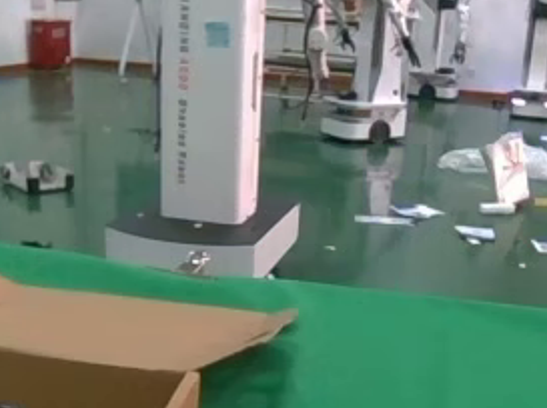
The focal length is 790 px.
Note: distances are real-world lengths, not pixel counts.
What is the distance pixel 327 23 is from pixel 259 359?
4.670 meters

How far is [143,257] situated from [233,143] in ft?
1.536

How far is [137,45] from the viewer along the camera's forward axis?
23.789ft

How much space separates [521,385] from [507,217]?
11.606ft

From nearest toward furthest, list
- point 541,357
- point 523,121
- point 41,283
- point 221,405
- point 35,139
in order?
point 221,405, point 541,357, point 41,283, point 35,139, point 523,121

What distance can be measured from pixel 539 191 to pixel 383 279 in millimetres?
1799

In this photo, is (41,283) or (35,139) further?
(35,139)

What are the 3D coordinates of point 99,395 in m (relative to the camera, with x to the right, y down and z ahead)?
(-0.113, 0.125, 0.513)

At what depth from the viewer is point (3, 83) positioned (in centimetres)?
692.6

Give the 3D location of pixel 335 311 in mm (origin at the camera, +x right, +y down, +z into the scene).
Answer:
(59, 101, 736)

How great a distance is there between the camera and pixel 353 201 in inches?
162.50

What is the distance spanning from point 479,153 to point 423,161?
391 millimetres

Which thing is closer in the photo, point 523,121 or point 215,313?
point 215,313

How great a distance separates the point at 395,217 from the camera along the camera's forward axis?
388.0 cm

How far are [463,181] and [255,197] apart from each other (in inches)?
87.22

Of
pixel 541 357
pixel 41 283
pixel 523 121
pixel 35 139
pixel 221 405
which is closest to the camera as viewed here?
pixel 221 405

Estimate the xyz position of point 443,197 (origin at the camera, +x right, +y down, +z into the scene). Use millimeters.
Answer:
(939, -37, 4295)

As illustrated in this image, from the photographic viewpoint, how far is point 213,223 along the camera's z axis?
8.742 feet

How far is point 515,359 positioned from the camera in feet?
2.124

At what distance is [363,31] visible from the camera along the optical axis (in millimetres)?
5380

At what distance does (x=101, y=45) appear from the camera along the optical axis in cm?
742.1

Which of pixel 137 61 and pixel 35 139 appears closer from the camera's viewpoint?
pixel 35 139

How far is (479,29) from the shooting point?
6.646 metres
